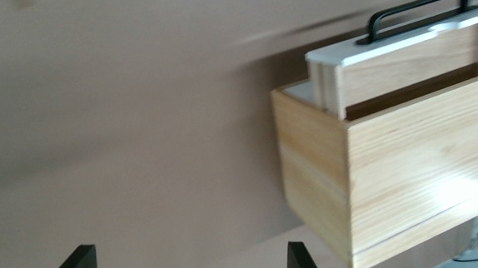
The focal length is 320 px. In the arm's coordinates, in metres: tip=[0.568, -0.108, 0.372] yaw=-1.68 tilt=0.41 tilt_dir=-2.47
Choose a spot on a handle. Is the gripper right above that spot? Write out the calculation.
Handle: at (373, 36)
Where the gripper would land: (136, 83)
Error right in the image ~ 0.297 m
Error up in the image ~ 0.071 m
Image right, in the arm's axes = (cos(yaw), sin(yaw)) = (cos(-1.68), sin(-1.68)) = (-0.109, -0.994)
Image up, in the arm's axes = (-sin(yaw), cos(yaw)) = (0.994, -0.109)
Move = error right * image right + error up * image up = 0.297 * (-0.109, -0.994) + 0.071 * (0.994, -0.109) = (0.038, -0.303) m
Target = tip + move = (0.568, -0.108) + (0.038, -0.303) = (0.606, -0.411) m
Distance to move = sqrt(0.038**2 + (-0.303)**2) = 0.305 m
Lined up (within 0.02 m)? 0.305 >= 0.02, so no
